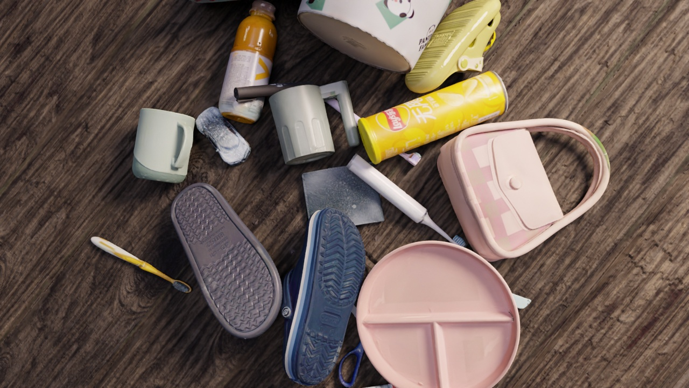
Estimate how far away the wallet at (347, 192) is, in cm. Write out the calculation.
Edge pixels: (303, 194), (380, 195)
Real size across the view ≈ 12.0 cm
Size in pixels = √((380 − 303)² + (195 − 194)²) = 77 px
Focal length ≈ 490 px
Depth = focal length × real size ÷ size in pixels = 490 × 12.0 ÷ 77 = 76.4 cm
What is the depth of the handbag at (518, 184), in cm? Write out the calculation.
Edge pixels: (437, 170), (609, 170)
Real size across the view ≈ 25.2 cm
Size in pixels = 609 − 437 = 172 px
Depth = focal length × real size ÷ size in pixels = 490 × 25.2 ÷ 172 = 71.8 cm
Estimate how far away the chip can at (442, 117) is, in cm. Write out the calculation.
Edge pixels: (361, 142), (506, 88)
Real size across the view ≈ 22.8 cm
Size in pixels = √((506 − 361)² + (142 − 88)²) = 155 px
Depth = focal length × real size ÷ size in pixels = 490 × 22.8 ÷ 155 = 72.1 cm
